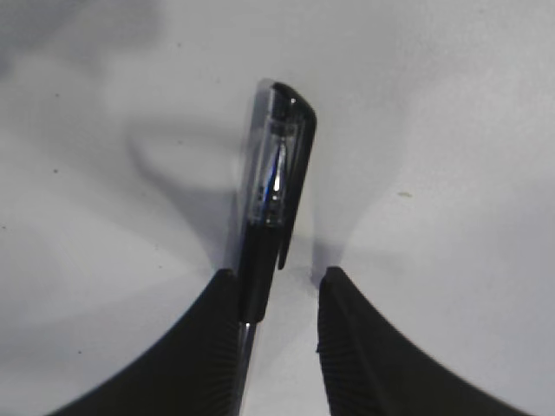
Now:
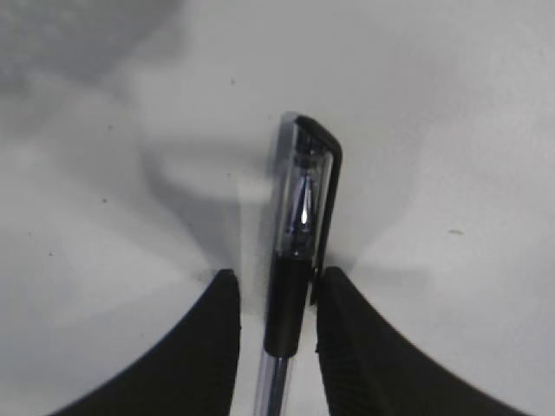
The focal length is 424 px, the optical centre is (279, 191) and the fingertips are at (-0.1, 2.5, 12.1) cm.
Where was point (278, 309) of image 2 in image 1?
[249, 276]
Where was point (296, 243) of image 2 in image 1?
[268, 211]
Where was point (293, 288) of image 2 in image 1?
[264, 254]
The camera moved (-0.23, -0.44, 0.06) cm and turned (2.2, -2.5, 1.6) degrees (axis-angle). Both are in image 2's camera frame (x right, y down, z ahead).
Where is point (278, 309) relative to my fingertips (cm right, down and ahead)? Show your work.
Match in image 1: (249, 276)
Lens distortion: small
Without the rotation = (249, 276) rotated by (-2.2, 2.5, -1.6) degrees = (270, 293)
Shift in y = 293 - 309 = -16 px
Pixels from centre = 293 - 191 = 102 px
Depth = (focal length * move down - pixels from centre * move ahead) / shift = (424 * (-0.44) - 102 * 0.06) / (-16) = (-186.56 - 6.12) / (-16) = -192.68 / (-16) = 12.0 cm
Right of the camera = (x - centre x) * depth / focal length = (278 - 279) * 12.0 / 424 = 0.0 cm
Down from the camera = (y - centre y) * depth / focal length = (309 - 191) * 12.0 / 424 = 3.3 cm
Offset = (right, down, depth) - fingertips = (0.0, 3.3, 12.0) - (-0.1, 2.5, 12.1) = (0.1, 0.8, -0.1) cm
Between the fingers? yes
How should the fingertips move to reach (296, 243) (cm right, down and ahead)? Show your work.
Match in image 1: (268, 211)
Lens distortion: small
Without the rotation = (268, 211) rotated by (-2.2, 2.5, -1.6) degrees = (287, 227)
Shift in y = 227 - 243 = -16 px
Pixels from centre = 227 - 191 = 36 px
Depth = (focal length * move down - pixels from centre * move ahead) / shift = (424 * (-0.44) - 36 * 0.06) / (-16) = (-186.56 - 2.16) / (-16) = -188.72 / (-16) = 11.8 cm
Right of the camera = (x - centre x) * depth / focal length = (296 - 279) * 11.8 / 424 = 0.5 cm
Down from the camera = (y - centre y) * depth / focal length = (243 - 191) * 11.8 / 424 = 1.4 cm
Offset = (right, down, depth) - fingertips = (0.5, 1.4, 11.8) - (-0.1, 2.5, 12.1) = (0.6, -1.1, -0.3) cm
Between the fingers? maybe
